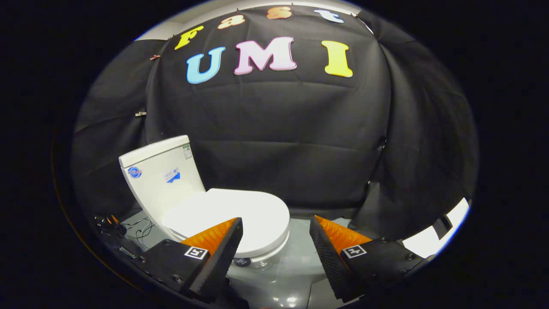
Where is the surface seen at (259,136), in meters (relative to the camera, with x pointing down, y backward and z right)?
(-0.152, -0.763, -0.101)

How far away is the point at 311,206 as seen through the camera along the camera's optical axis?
88.7cm

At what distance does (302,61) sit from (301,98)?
0.824 ft

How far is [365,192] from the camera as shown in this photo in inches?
30.77

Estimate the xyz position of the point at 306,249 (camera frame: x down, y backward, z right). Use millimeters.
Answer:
(487, -529, 138)

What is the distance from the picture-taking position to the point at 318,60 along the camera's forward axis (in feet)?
1.761

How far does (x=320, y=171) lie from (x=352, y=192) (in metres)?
0.291

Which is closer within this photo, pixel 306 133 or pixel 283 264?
pixel 283 264

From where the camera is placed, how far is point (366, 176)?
73.8 cm

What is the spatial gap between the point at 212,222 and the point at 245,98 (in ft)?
2.297

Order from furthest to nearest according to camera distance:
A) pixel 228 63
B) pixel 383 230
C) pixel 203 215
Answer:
pixel 228 63
pixel 383 230
pixel 203 215

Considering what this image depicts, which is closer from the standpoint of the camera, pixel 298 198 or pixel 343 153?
pixel 343 153

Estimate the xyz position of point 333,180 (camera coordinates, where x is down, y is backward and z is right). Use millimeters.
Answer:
(141, -786, 329)

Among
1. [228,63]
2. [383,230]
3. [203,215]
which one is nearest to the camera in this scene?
[203,215]

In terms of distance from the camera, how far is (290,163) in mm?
794

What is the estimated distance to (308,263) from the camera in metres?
0.441

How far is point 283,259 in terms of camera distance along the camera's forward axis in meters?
0.471

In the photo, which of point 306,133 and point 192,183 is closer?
point 192,183

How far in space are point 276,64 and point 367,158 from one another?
78.8 centimetres

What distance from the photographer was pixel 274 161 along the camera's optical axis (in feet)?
2.647

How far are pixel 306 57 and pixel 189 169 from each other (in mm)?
880

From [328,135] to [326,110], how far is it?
0.153m

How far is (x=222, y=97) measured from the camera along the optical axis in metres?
0.711
